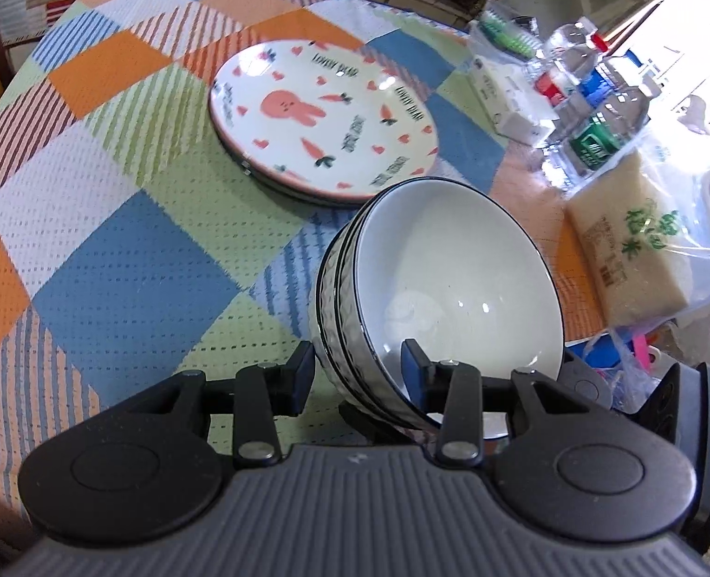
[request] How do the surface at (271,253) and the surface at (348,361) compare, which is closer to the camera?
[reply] The surface at (348,361).
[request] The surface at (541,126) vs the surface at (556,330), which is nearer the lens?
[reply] The surface at (556,330).
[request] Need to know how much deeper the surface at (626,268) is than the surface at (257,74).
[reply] 0.051 m.
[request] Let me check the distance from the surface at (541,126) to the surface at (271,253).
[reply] 0.419 m.
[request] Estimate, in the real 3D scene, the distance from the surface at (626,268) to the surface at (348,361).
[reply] 0.370 m.
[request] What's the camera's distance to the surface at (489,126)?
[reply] 0.423 m.
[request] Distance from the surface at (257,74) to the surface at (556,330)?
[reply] 0.309 m.
